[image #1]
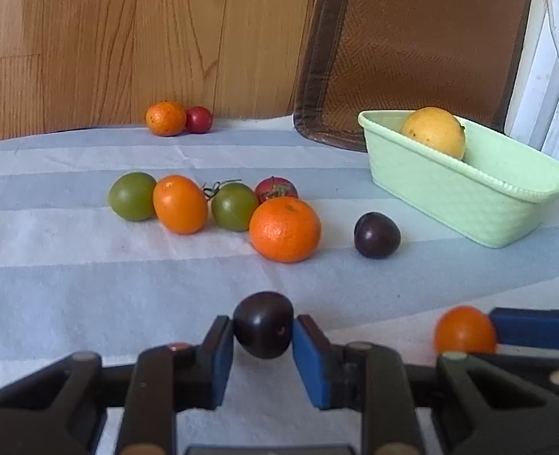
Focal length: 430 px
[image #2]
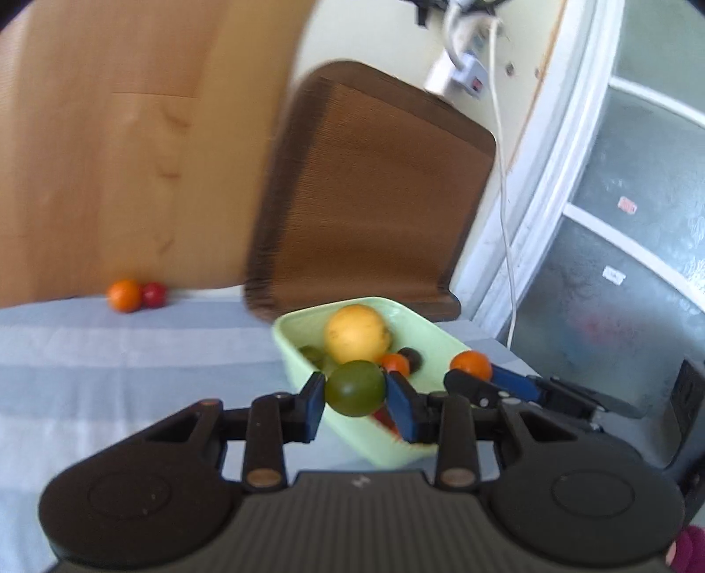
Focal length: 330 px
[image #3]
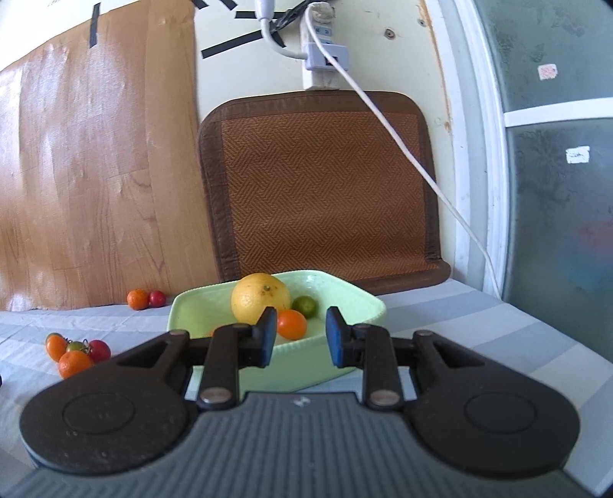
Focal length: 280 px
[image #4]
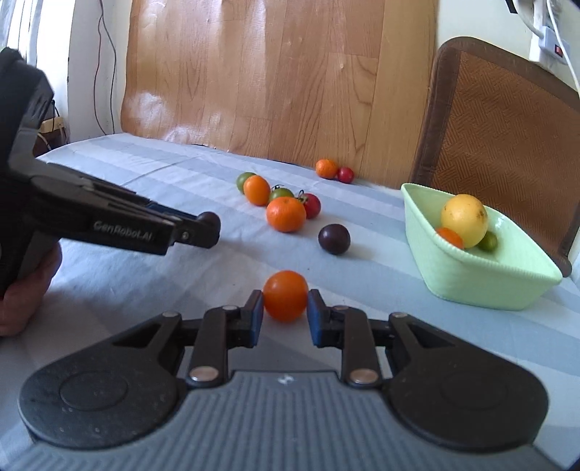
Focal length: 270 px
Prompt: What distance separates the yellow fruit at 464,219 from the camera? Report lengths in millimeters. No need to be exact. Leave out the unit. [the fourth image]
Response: 252

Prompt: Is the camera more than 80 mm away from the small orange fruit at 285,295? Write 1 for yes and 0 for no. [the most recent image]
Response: 1

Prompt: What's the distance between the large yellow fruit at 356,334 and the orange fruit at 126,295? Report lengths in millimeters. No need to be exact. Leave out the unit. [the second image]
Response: 246

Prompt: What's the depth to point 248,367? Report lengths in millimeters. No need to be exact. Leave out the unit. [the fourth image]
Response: 137

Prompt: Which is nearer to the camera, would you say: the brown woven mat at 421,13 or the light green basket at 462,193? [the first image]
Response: light green basket

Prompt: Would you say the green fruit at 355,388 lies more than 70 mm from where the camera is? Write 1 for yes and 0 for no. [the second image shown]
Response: 1

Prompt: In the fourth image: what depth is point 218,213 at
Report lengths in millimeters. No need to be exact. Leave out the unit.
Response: 282

